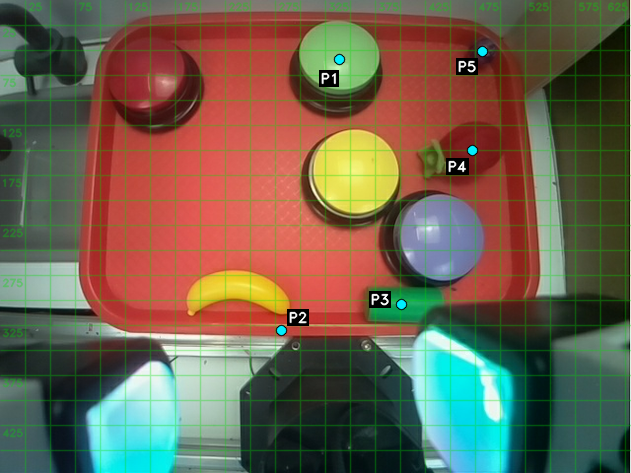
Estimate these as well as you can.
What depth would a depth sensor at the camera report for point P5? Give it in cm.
29.1 cm
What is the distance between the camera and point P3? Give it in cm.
26.0 cm
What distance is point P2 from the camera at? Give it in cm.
26.8 cm
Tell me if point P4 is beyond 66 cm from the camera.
no
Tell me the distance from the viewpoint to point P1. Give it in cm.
27.2 cm
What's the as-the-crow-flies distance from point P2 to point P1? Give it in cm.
23.4 cm
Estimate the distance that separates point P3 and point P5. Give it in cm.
25.0 cm
